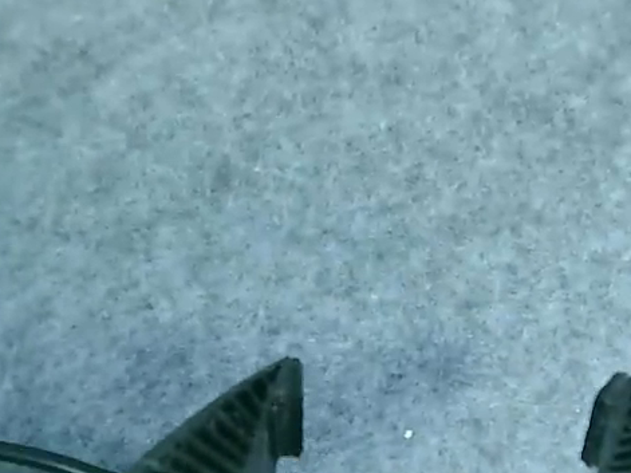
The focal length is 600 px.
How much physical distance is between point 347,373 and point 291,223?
4.0 cm

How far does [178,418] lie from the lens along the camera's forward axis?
0.482ft

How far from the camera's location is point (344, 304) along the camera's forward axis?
14.9 cm

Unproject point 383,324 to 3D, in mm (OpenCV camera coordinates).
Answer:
(17, 22, 148)

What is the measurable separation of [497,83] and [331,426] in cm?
9.6

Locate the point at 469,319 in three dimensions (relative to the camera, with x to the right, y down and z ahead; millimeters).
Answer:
(38, 21, 148)

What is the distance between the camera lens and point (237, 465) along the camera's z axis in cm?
9.4

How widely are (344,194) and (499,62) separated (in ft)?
0.172

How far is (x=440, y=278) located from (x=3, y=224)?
108 millimetres

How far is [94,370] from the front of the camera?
149mm

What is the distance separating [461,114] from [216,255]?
71 millimetres

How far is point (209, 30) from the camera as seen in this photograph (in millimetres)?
158

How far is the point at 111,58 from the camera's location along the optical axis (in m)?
0.158

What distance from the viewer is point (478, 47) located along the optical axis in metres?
0.156

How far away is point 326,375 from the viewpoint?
0.481ft

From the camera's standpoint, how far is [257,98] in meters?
0.155

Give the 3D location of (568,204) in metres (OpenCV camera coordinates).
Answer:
(0.064, -0.008, 0.151)

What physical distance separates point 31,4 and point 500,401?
15.4 cm
